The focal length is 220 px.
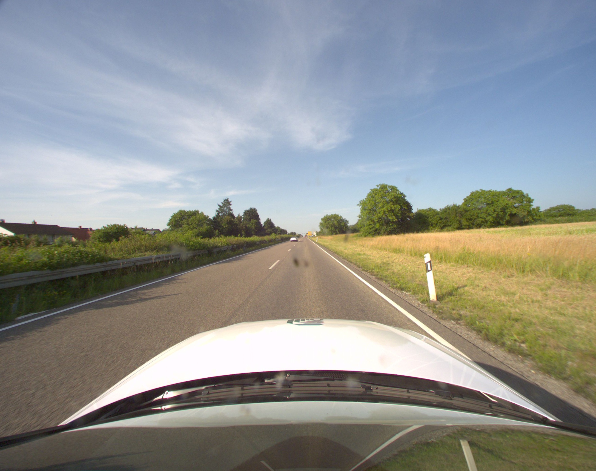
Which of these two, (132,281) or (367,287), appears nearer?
(367,287)

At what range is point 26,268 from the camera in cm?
528

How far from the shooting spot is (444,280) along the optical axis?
24.4 feet

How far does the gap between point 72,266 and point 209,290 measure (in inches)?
149

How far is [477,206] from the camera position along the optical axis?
5419cm

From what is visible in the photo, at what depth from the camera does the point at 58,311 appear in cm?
478

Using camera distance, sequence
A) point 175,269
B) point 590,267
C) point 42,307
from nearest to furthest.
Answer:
point 42,307 < point 590,267 < point 175,269

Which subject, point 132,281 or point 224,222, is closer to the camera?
point 132,281

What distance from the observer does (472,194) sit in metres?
57.9

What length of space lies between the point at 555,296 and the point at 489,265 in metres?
3.38

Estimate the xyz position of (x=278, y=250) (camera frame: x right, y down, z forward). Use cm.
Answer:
(-245, 171, 2335)

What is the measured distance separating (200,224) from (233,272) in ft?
214

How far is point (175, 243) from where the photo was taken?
1206 centimetres

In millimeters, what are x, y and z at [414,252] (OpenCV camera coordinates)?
(7095, 1170, 14135)

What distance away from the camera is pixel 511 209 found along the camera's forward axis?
51.3 m

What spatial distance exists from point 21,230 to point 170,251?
5860 cm

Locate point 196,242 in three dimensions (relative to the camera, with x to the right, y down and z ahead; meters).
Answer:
(-6.33, 0.51, 13.31)

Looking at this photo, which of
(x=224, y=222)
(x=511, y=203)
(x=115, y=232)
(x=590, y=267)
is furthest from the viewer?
(x=224, y=222)

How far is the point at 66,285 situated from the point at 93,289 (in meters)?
0.74

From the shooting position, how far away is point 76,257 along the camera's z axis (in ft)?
20.8

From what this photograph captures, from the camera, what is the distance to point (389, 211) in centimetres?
4807

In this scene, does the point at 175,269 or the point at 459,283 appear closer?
the point at 459,283

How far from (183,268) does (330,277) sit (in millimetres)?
7355
